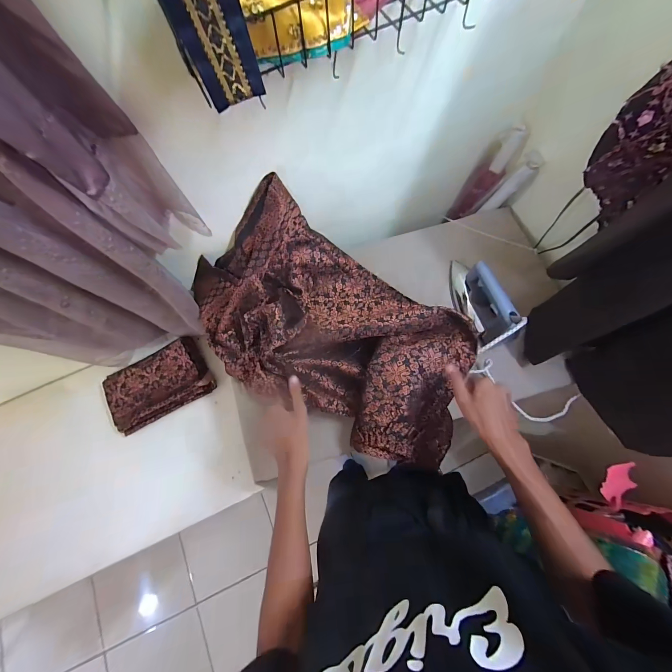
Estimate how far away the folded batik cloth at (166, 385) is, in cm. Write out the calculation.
Edge pixels: (109, 410), (205, 360)
True size ≈ 28.8 cm
Size in pixels = √((205 − 109)² + (410 − 360)²) = 108 px
Focal length ≈ 290 px
Distance from the camera = focal length × true size ÷ size in pixels = 290 × 28.8 ÷ 108 = 77.3 cm
